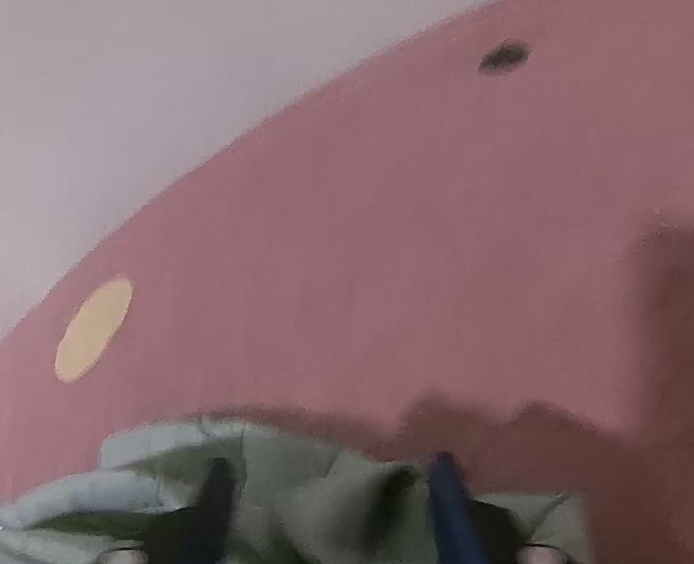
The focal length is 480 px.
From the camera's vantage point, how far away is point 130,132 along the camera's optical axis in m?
0.437

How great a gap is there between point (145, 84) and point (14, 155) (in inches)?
7.00

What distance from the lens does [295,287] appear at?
269mm

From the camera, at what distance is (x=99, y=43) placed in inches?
14.74

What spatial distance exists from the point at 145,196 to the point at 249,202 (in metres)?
0.198

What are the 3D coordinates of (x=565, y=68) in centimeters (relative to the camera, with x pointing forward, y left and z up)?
(27.4, -14.5, 14.8)

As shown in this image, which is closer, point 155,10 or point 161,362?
point 161,362

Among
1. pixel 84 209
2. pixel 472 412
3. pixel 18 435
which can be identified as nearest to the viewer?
pixel 472 412

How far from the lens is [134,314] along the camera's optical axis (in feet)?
1.153

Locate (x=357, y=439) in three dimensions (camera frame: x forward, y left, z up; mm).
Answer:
(190, -5, -65)

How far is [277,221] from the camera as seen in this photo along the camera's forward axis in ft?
1.045

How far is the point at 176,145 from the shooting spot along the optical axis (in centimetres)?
45.4

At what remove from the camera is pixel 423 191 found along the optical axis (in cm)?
26.3

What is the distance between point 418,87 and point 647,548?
12.81 inches

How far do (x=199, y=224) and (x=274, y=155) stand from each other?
8.4 cm

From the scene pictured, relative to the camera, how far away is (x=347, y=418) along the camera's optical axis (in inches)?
7.84

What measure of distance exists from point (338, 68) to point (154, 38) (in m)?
0.177

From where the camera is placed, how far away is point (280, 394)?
227 millimetres

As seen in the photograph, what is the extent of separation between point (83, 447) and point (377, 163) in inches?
11.16

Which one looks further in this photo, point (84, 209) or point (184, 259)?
point (84, 209)

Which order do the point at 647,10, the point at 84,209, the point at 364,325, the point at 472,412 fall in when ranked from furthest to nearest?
the point at 84,209 → the point at 647,10 → the point at 364,325 → the point at 472,412

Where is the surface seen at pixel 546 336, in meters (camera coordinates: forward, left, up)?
(0.176, -0.079, -0.019)

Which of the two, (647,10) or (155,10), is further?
(155,10)
